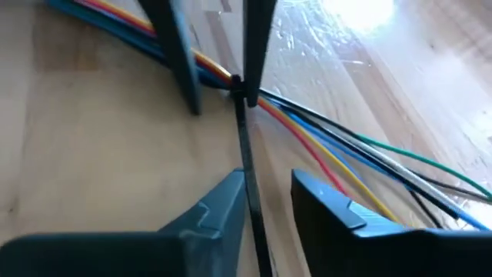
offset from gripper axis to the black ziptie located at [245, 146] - 1.1 cm left, then 1.0 cm up
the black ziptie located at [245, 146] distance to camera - 11.9 cm
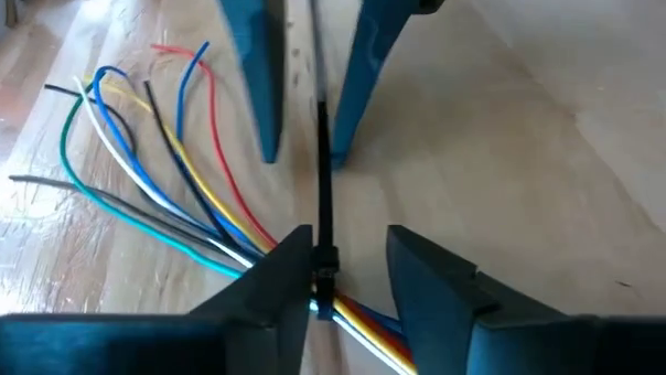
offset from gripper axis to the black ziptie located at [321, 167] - 0.8 cm left, then 1.3 cm up
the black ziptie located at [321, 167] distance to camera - 13.7 cm
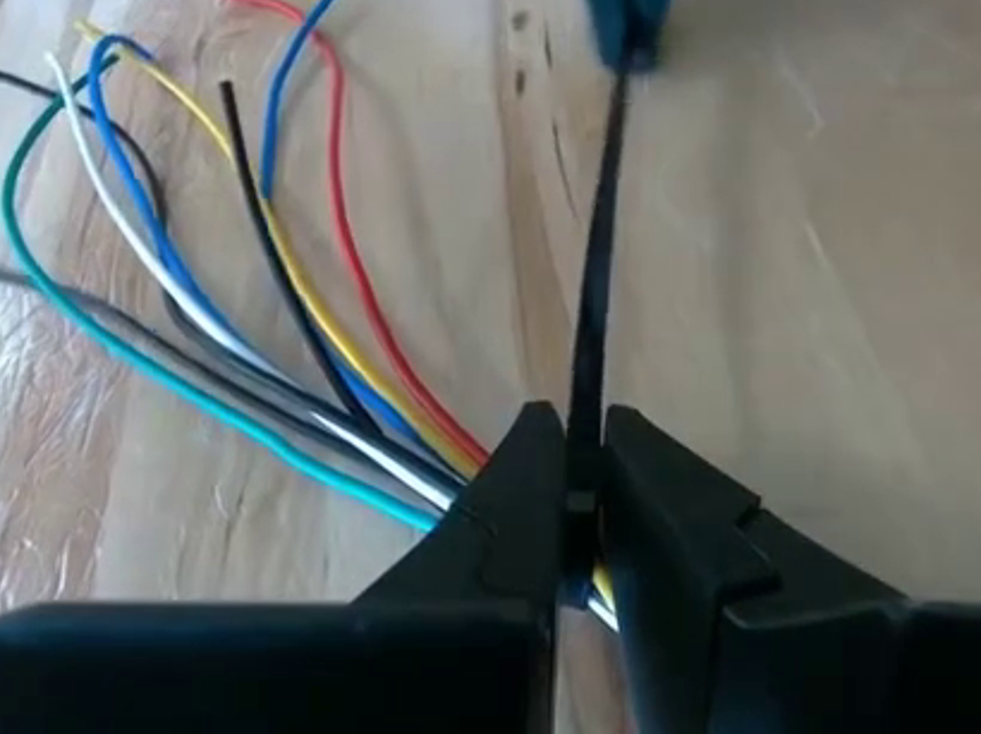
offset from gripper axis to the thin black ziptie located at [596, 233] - 0.7 cm right, then 2.0 cm up
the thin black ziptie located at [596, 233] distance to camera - 14.1 cm
